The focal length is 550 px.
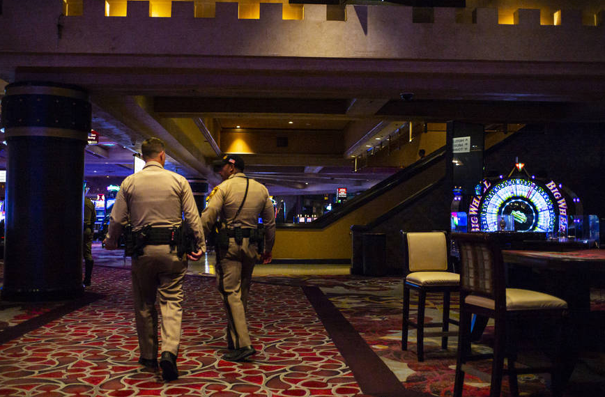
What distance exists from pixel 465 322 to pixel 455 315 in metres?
3.08

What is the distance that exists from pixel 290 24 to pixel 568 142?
307 inches

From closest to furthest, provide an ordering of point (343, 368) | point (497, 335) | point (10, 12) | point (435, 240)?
1. point (497, 335)
2. point (343, 368)
3. point (435, 240)
4. point (10, 12)

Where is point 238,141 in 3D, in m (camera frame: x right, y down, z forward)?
(-2.13, -1.90, 18.06)

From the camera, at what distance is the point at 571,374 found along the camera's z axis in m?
3.89

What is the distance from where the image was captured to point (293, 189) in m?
32.2

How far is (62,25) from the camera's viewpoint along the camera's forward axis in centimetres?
640

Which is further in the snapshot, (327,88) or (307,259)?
(307,259)

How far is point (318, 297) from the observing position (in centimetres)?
784

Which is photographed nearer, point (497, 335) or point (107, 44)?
point (497, 335)

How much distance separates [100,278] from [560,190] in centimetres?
785

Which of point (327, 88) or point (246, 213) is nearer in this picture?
point (246, 213)

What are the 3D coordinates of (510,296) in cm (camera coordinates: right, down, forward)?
(119, 56, 320)

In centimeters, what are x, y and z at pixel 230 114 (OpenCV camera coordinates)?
(-142, -165, 1077)

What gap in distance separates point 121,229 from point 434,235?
2.61 metres

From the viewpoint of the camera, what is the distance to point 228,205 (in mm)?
4313

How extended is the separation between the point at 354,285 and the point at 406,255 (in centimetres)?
482

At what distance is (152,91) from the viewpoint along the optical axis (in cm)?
788

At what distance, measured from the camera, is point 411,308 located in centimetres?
689

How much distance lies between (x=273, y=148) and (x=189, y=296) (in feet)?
35.5

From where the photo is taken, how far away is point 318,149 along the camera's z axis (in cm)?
1830

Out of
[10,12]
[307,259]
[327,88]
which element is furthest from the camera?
[307,259]

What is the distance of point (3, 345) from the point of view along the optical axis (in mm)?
4633
